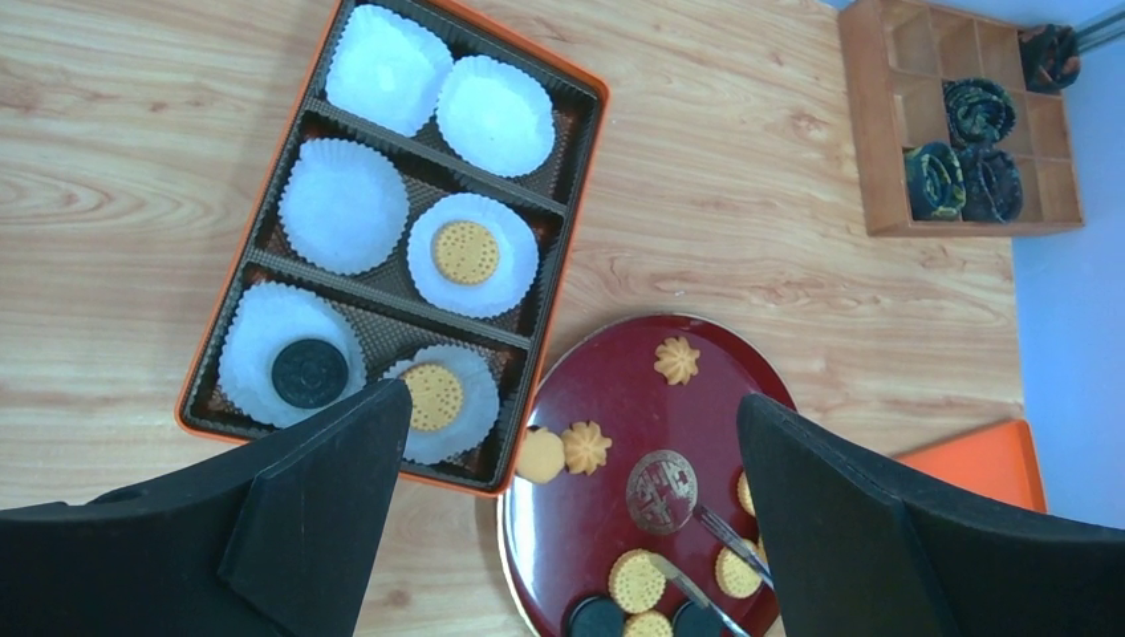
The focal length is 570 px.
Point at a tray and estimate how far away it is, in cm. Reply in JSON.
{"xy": [399, 324], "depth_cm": 40.3}
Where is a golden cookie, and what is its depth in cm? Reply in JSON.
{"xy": [466, 251], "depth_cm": 42.3}
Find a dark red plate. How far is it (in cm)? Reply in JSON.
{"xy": [572, 520], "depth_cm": 44.6}
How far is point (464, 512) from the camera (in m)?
0.419
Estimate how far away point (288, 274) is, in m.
0.350
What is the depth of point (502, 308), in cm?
42.3
